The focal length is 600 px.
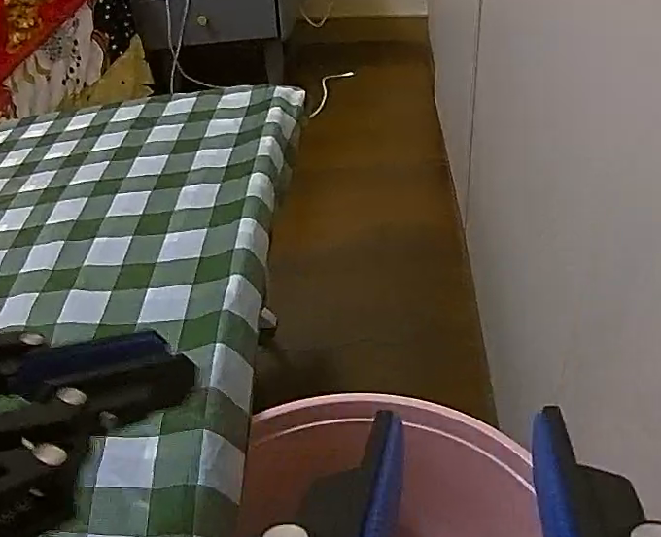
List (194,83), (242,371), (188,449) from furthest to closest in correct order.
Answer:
(194,83), (242,371), (188,449)

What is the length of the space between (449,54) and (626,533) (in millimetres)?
956

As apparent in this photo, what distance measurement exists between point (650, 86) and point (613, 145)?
0.048 meters

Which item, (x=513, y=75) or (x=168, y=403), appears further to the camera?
(x=513, y=75)

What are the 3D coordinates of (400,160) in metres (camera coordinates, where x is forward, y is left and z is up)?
(1.102, -0.127, 0.202)

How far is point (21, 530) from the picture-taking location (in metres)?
0.107

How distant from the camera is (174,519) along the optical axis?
260 millimetres

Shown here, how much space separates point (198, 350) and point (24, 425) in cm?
20.2

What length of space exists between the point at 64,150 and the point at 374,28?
115.9 cm

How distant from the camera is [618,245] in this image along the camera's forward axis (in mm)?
245

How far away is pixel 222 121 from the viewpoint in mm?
554

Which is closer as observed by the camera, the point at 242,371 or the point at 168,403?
the point at 168,403

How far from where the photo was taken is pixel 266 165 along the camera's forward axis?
476 millimetres

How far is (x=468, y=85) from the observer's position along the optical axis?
737mm

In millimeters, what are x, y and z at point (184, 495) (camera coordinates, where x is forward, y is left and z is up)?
(268, 75, -107)

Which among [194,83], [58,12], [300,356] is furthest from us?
[194,83]

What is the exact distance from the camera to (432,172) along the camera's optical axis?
1.061m

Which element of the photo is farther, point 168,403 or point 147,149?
point 147,149

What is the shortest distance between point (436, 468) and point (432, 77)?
46.68 inches

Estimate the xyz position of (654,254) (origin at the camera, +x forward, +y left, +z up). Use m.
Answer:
(0.208, -0.125, 0.006)

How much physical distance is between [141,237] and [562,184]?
29.6 cm

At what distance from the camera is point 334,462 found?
1.188ft

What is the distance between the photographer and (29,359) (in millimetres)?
173
